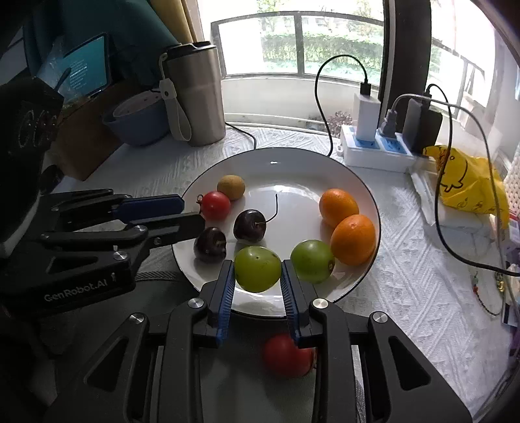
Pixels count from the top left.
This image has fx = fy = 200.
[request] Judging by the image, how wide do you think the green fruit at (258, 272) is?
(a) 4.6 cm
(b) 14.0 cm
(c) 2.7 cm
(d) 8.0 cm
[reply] c
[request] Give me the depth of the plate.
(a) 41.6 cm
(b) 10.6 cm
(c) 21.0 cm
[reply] c
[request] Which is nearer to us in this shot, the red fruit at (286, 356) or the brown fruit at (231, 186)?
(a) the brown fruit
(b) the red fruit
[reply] b
